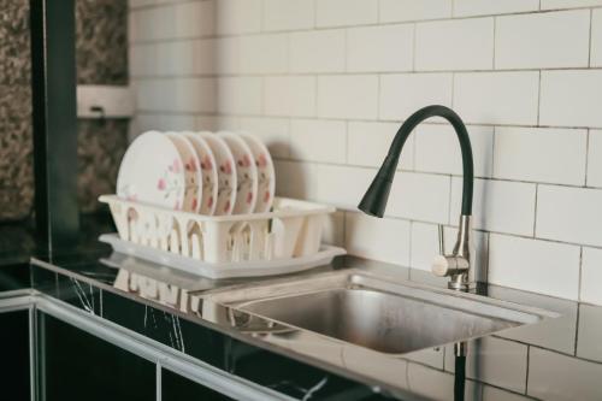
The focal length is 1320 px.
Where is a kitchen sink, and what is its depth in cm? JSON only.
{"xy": [378, 310], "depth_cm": 244.0}
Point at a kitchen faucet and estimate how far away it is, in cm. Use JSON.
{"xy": [464, 233], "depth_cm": 235.2}
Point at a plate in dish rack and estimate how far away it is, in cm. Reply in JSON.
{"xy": [243, 174], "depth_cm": 273.9}
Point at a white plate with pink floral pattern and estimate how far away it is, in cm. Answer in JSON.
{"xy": [223, 174], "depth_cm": 272.2}
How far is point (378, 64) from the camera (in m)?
2.607
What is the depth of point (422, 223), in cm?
254.6
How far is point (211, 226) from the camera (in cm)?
245.7
